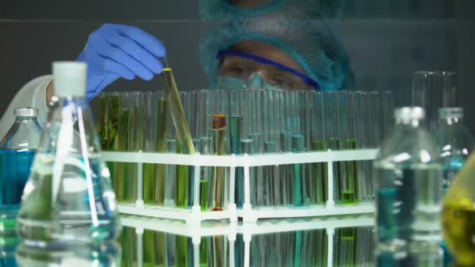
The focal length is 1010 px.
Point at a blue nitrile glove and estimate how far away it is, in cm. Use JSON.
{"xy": [119, 56], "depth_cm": 143.9}
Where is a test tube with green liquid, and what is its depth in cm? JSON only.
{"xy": [205, 147], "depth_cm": 127.6}
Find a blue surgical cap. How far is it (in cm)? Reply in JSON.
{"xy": [287, 40], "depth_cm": 178.0}
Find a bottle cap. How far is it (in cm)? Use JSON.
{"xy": [69, 79], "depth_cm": 89.3}
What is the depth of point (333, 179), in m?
1.27
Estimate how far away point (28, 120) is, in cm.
106.6
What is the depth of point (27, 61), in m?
2.42
